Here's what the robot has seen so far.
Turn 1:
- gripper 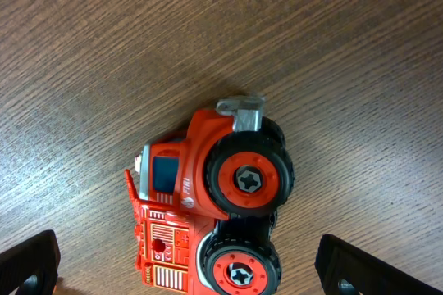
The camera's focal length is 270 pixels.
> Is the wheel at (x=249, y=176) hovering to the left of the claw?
No
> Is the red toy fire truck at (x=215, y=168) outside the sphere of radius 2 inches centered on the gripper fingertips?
No
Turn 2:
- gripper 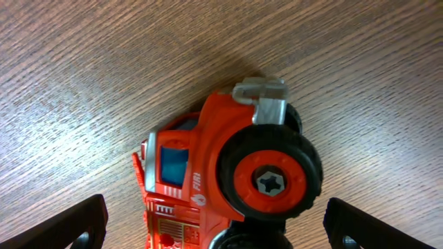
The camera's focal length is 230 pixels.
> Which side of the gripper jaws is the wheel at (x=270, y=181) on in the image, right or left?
right
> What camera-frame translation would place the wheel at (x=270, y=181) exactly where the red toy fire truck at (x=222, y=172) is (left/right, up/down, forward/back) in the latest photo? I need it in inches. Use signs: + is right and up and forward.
[-0.6, 0.1, 0.2]
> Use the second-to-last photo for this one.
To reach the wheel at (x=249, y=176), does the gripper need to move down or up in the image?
up
